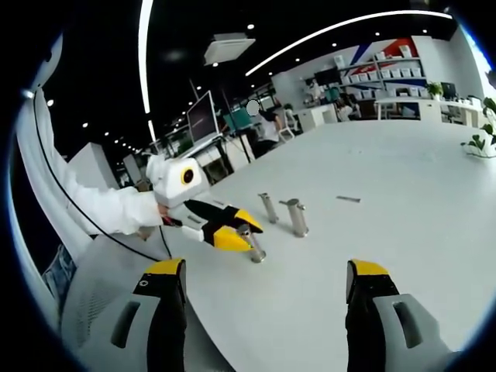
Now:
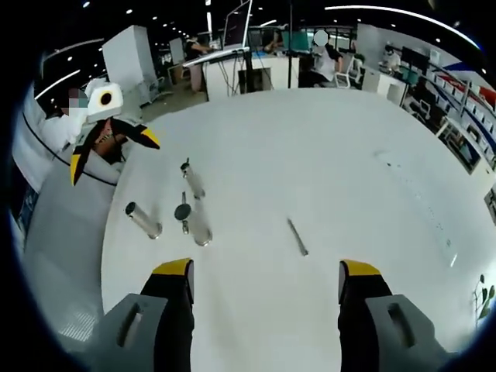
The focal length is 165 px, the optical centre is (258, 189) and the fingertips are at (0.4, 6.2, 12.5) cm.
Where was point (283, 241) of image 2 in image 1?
[343, 205]
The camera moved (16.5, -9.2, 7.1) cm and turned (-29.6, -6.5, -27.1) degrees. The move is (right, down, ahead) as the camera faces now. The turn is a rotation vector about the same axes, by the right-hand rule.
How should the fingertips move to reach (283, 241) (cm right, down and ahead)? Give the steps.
In image 1: (343, 205)
Lens distortion: too large to triangulate
Depth by eye ≈ 18.9 cm
Right of the camera ≈ 3.0 cm
Down from the camera ≈ 6.3 cm
Offset = (right, down, depth) - fingertips = (3.0, 6.3, 18.9) - (0.4, 6.2, 12.5) = (2.6, 0.1, 6.4) cm
Would closing now pinch that exact spot? no
